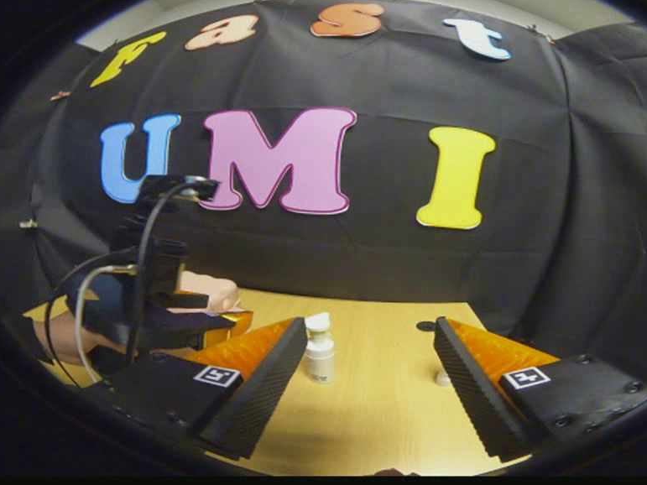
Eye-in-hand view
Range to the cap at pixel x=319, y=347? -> about 30.8 cm
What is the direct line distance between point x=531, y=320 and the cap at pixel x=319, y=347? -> about 70.7 cm
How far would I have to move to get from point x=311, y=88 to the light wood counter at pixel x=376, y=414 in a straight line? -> about 70.3 cm
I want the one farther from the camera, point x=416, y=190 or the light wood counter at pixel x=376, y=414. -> point x=416, y=190
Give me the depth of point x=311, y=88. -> about 45.6 cm
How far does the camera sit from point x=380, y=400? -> about 31.8 cm
